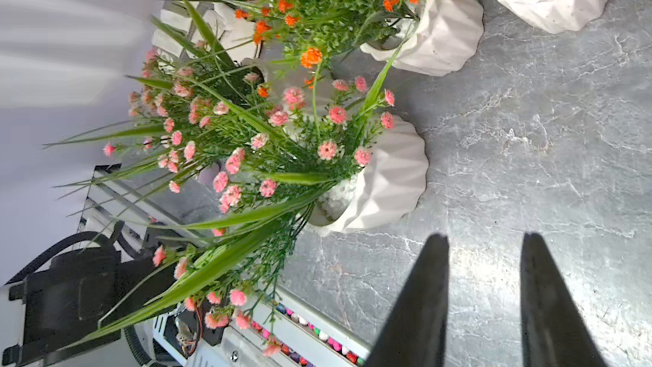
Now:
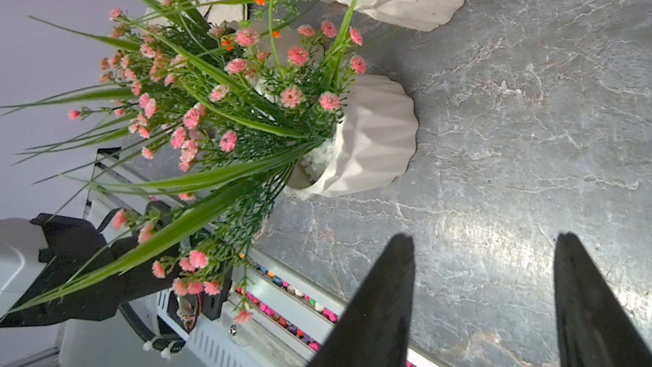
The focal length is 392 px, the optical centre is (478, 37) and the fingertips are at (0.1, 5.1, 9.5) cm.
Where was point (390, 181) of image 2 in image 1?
[400, 217]
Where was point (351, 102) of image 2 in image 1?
[374, 148]
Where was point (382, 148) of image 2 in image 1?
[396, 188]
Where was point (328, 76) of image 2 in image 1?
[361, 129]
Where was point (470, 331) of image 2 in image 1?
[473, 364]
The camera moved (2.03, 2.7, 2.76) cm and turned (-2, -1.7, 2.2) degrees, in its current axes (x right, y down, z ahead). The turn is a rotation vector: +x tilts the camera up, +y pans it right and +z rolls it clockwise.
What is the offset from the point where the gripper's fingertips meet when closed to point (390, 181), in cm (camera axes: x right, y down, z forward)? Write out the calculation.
Match in image 1: (400, 217)
Lens distortion: small
Without the rotation = (400, 217) rotated by (2, 1.7, -2.2) degrees = (420, 202)
Parallax in x = 420 - 390 = 30 px
Pixels from centre = 420 - 478 = -58 px
Depth = (focal length * move right - pixels from centre * move ahead) / parallax = (392 * 2.03 - (-58) * 2.76) / 30 = (795.76 - (-160.08)) / 30 = 955.84 / 30 = 31.9 cm
Right of the camera ~ -7.2 cm
Down from the camera ~ 11.0 cm
From the fingertips = (right, down, depth) - fingertips = (-7.2, 11.0, 31.9) - (0.1, 5.1, 9.5) = (-7.3, 5.9, 22.4) cm
Between the fingers? no
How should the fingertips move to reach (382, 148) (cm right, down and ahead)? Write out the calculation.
Match in image 1: (396, 188)
Lens distortion: small
Without the rotation = (396, 188) rotated by (2, 1.7, -2.2) degrees = (415, 174)
Parallax in x = 415 - 382 = 33 px
Pixels from centre = 415 - 478 = -63 px
Depth = (focal length * move right - pixels from centre * move ahead) / parallax = (392 * 2.03 - (-63) * 2.76) / 33 = (795.76 - (-173.88)) / 33 = 969.64 / 33 = 29.4 cm
Right of the camera ~ -7.3 cm
Down from the camera ~ 7.8 cm
From the fingertips = (right, down, depth) - fingertips = (-7.3, 7.8, 29.4) - (0.1, 5.1, 9.5) = (-7.4, 2.7, 19.9) cm
Between the fingers? no
